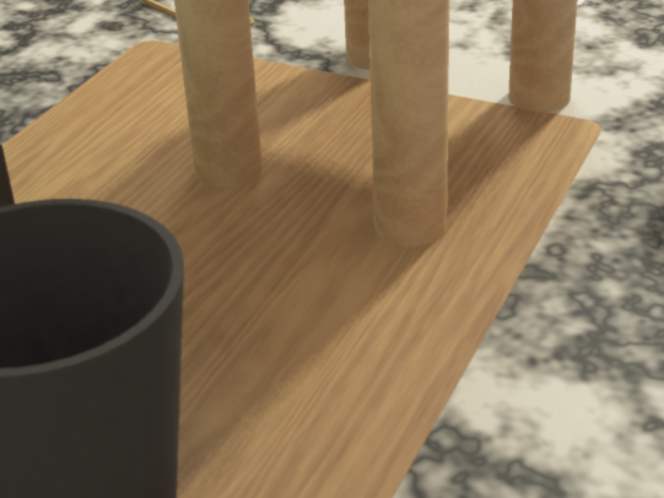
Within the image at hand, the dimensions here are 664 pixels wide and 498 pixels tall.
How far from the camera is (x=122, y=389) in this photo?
12.77 inches

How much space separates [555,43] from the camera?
1.858 feet

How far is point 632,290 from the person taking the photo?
0.472 meters

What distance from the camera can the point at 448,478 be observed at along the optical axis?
0.396m

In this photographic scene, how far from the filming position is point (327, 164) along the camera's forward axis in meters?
0.554

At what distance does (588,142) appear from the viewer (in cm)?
56.1

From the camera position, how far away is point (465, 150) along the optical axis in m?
0.560

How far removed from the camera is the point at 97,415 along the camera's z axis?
1.064ft
